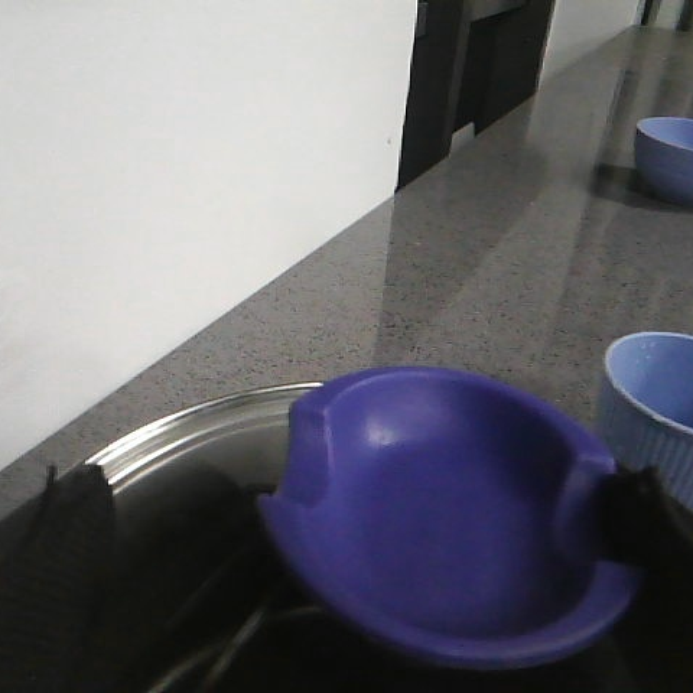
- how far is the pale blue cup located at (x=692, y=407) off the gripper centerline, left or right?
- right: 16.9 centimetres
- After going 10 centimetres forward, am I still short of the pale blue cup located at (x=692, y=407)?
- yes
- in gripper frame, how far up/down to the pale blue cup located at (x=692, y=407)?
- down: 9.5 centimetres
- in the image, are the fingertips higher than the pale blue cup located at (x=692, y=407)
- no
